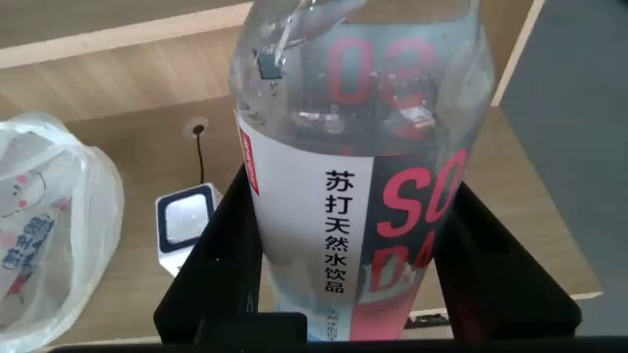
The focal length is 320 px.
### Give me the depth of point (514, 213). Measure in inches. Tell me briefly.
I'd estimate 18.2 inches.

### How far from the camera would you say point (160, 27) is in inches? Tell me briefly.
It's about 14.2 inches away.

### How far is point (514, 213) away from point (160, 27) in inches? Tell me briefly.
It comes to 20.8 inches.

